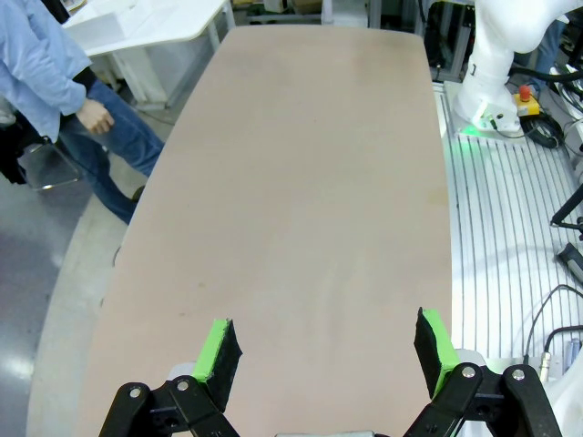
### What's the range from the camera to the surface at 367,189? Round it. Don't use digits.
Fifty-nine centimetres.

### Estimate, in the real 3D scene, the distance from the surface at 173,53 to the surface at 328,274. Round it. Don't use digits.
Two hundred twenty-one centimetres.

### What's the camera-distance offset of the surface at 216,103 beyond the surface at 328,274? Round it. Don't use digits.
Twenty-three centimetres.

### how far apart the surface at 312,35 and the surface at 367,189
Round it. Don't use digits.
Fifty-eight centimetres.

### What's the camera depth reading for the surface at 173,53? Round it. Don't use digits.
Two hundred five centimetres.

